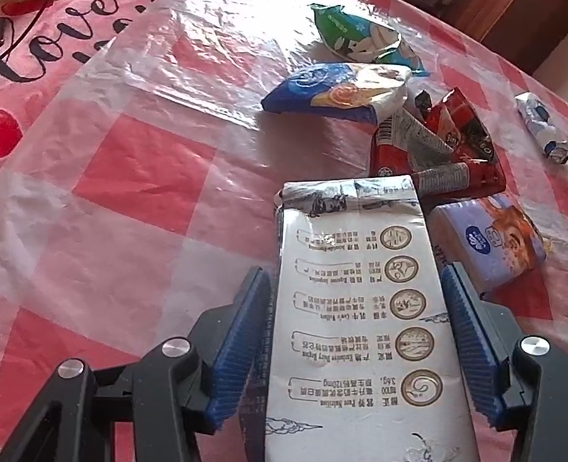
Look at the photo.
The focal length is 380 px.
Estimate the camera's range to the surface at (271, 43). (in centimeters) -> 25.9 centimeters.
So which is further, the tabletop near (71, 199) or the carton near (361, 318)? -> The tabletop.
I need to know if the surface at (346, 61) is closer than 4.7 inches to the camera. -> No.
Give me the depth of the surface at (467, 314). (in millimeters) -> 88 millimeters.
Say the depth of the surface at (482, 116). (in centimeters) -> 31.0 centimeters.
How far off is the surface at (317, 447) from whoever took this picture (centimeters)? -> 8.5 centimeters.
